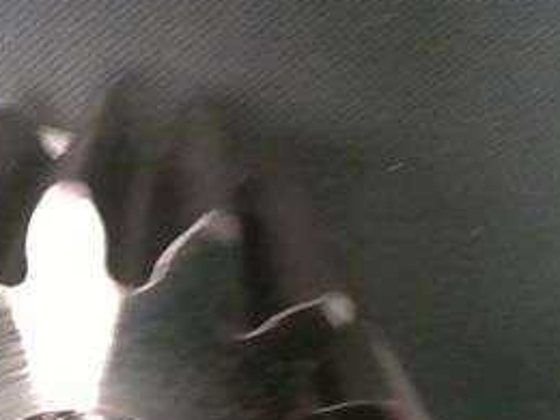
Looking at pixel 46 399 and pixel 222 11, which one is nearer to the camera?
pixel 46 399

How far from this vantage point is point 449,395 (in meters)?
0.108

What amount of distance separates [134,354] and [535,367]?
0.219ft

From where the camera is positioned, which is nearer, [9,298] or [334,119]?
[9,298]

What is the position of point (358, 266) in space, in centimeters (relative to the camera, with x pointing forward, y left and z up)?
(9.9, -0.9, -0.7)

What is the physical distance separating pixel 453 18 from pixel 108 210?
0.162 feet

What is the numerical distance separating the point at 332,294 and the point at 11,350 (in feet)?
0.079

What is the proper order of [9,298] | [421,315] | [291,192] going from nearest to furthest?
[9,298] → [291,192] → [421,315]

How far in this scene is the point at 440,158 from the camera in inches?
3.85

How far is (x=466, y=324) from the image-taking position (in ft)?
0.346

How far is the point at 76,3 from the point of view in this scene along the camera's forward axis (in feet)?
0.282

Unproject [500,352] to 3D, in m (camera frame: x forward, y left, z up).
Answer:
(0.108, -0.028, -0.018)

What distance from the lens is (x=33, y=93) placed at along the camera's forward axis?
0.088 m

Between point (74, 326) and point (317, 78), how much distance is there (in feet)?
0.146

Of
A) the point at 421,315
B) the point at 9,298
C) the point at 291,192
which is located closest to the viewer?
the point at 9,298

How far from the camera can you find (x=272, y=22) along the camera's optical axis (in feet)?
0.294

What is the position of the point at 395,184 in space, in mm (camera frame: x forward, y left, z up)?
(97, -13, 3)

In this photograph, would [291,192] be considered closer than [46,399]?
No

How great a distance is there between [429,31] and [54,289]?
0.177 feet

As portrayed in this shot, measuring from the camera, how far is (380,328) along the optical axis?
0.103 m

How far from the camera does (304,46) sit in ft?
0.298

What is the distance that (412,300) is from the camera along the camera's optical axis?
10.3 centimetres
